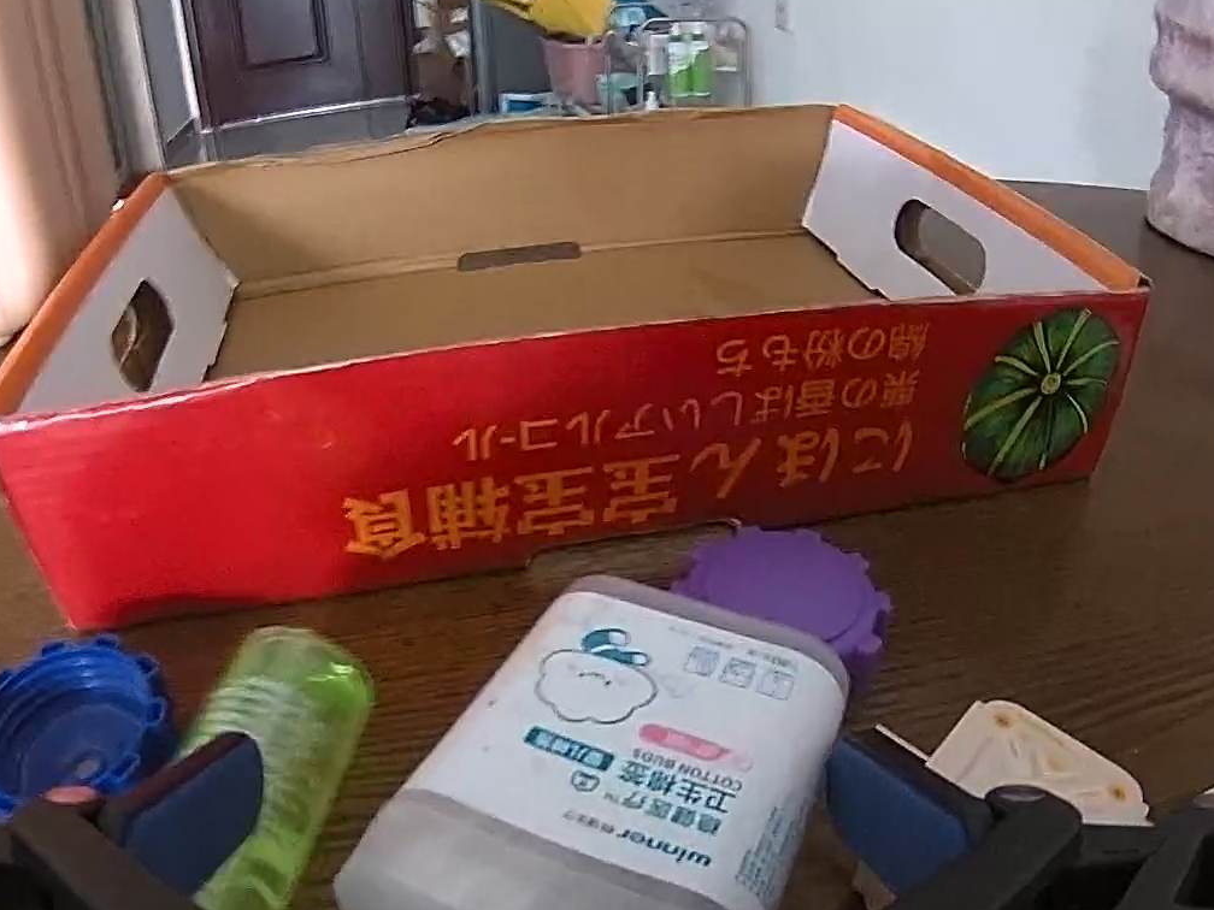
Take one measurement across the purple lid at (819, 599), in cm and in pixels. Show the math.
True size ≈ 4.8 cm
Endpoints: (709, 544), (886, 632)
Apparent size = √((886 - 709)² + (632 - 544)²) = 198 px
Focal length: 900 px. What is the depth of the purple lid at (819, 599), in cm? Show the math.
Distance = focal length × true size / apparent size = 900 × 4.8 / 198 = 21.8 cm
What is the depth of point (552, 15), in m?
2.263
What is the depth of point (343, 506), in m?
0.214
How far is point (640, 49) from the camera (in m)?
1.737
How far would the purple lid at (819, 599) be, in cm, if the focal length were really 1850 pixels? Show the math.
Distance = focal length × true size / apparent size = 1850 × 4.8 / 198 = 44.8 cm
